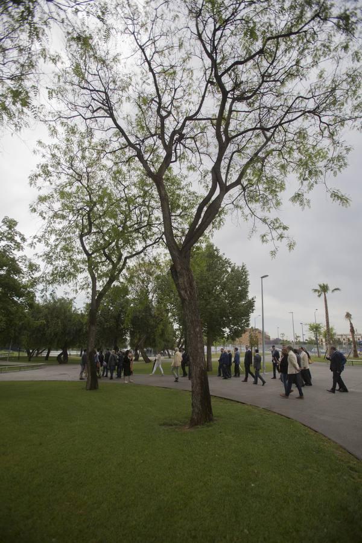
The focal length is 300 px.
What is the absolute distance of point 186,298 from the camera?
8.02m

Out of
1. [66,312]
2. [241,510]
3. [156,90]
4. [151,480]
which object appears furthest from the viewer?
[66,312]

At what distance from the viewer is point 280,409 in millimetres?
9242

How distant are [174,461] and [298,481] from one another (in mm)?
1990

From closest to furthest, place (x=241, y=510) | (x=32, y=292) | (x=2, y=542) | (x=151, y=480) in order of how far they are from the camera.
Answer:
(x=2, y=542), (x=241, y=510), (x=151, y=480), (x=32, y=292)

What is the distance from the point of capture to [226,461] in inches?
200

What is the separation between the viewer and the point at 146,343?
43250mm

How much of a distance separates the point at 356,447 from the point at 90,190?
14537 mm

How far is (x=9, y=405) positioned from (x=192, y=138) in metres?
11.2

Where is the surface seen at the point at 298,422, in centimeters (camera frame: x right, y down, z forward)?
(311, 397, 784)

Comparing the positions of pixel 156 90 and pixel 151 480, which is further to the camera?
pixel 156 90

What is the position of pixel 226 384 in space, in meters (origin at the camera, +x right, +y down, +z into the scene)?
(2.44, 6.03, 15.96)

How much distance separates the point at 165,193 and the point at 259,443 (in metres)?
7.16

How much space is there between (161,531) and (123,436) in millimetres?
3406

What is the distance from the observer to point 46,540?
304cm

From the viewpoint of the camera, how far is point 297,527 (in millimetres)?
3311

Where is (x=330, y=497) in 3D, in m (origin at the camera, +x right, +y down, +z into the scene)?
(1.96, 2.96, 3.90)

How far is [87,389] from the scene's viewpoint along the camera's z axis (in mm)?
13914

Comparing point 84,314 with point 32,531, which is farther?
point 84,314

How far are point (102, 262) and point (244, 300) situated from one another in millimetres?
13491

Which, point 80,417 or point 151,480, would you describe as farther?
point 80,417

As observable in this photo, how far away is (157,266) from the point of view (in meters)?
16.9

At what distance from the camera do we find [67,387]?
600 inches
